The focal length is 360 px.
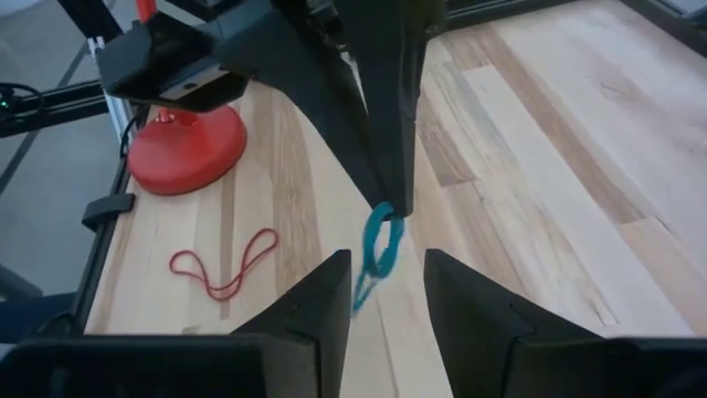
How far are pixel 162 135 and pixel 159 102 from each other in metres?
0.332

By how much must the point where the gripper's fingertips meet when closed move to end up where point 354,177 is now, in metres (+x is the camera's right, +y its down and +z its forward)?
(-0.011, -0.027, 0.017)

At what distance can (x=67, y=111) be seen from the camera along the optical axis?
1.780ft

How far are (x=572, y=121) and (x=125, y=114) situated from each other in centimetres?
55.2

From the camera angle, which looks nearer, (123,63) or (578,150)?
(123,63)

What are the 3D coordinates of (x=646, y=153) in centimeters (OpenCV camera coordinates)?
(29.3, -4.9, 35.9)

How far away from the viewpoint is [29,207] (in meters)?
1.650

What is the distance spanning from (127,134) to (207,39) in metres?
0.404

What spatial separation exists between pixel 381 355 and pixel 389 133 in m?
0.217

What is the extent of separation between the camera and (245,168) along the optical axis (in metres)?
0.431

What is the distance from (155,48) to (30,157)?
240.8 centimetres

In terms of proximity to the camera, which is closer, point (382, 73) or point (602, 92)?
point (382, 73)

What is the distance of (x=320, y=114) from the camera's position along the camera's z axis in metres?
0.124

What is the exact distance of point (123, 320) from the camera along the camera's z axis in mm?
334

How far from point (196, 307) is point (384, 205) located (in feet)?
0.906

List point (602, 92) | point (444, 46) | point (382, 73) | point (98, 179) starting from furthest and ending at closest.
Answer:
point (98, 179) → point (444, 46) → point (602, 92) → point (382, 73)

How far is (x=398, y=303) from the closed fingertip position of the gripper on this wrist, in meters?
0.209

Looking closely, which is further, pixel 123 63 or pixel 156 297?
pixel 156 297

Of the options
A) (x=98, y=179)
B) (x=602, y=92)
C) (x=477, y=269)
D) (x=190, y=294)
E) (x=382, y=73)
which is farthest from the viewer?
(x=98, y=179)

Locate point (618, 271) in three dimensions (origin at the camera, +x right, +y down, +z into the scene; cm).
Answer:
(21.6, 5.7, 29.4)

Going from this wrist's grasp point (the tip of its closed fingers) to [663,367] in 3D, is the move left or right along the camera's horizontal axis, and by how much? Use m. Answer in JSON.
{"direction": "right", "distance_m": 0.021}

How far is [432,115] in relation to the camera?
17.22 inches

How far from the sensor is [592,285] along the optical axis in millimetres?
289

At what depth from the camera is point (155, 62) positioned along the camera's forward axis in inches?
5.18

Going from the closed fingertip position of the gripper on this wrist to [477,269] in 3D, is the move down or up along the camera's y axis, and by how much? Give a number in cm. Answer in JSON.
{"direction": "down", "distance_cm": 4.0}

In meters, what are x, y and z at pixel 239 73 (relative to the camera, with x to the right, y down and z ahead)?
(-0.040, -0.044, 0.124)

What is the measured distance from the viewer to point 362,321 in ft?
0.986
